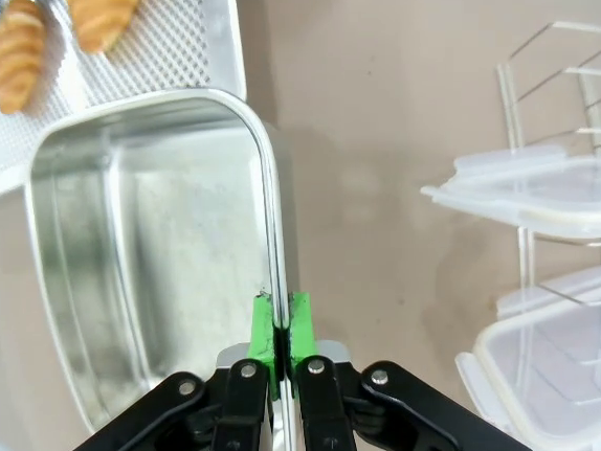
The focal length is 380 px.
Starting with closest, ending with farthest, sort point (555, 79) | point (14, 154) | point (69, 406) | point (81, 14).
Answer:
point (81, 14) → point (555, 79) → point (14, 154) → point (69, 406)

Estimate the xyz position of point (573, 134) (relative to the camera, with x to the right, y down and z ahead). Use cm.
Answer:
(24.2, -8.3, 27.0)

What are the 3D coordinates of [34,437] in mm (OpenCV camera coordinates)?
(-423, 333, 428)

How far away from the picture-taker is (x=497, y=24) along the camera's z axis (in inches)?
11.00

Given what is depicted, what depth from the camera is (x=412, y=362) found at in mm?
312

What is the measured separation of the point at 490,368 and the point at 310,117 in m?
0.243

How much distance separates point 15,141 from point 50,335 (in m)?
0.247

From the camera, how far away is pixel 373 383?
0.096 m

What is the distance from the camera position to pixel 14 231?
0.400 meters

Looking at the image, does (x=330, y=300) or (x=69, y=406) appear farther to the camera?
(x=69, y=406)

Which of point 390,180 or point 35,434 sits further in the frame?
point 35,434

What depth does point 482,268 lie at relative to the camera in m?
0.296

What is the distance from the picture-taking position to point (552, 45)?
26.9cm

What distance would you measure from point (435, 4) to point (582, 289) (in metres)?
0.284

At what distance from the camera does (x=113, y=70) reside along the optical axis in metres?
0.268

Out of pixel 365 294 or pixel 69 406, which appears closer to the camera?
pixel 365 294

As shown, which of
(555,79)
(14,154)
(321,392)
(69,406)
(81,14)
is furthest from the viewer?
(69,406)

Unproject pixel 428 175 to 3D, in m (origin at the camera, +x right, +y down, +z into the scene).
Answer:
(0.106, -0.042, 0.302)

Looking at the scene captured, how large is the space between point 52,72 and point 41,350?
349 mm

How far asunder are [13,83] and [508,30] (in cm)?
45.1

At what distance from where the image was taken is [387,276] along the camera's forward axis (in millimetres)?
313

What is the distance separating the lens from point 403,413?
0.087 metres

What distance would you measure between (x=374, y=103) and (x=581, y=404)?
0.356 metres
